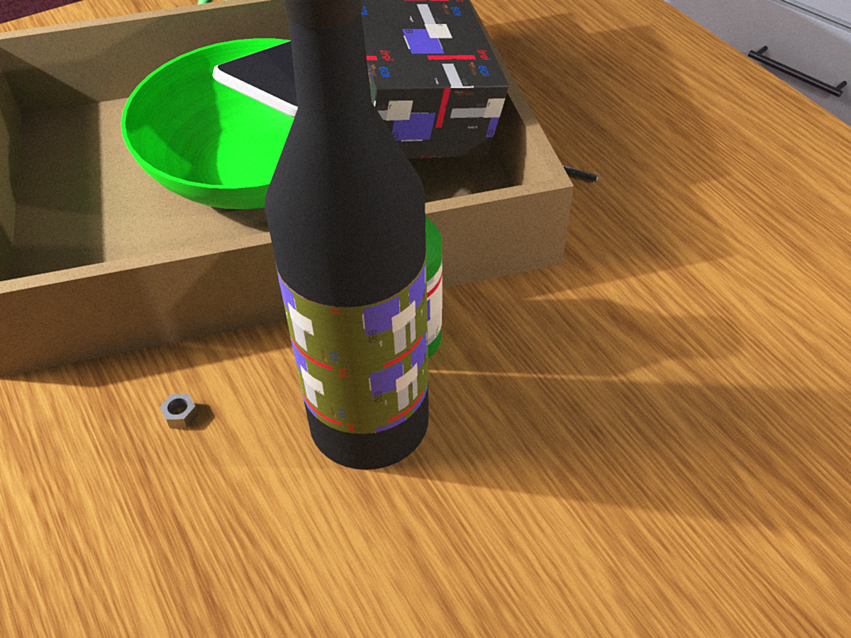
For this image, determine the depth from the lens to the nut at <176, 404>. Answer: 56.3 centimetres.
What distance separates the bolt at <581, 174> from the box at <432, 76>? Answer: 16.3 centimetres.
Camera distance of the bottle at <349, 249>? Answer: 39.4 centimetres.
